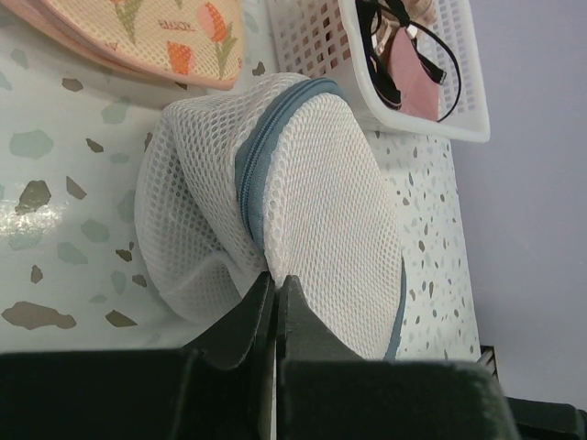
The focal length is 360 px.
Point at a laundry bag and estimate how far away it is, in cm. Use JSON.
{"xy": [260, 179], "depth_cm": 13.3}
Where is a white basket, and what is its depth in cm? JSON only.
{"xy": [316, 34], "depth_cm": 28.4}
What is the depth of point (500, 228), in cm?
68.2
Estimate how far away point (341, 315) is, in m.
0.182
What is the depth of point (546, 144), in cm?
63.1
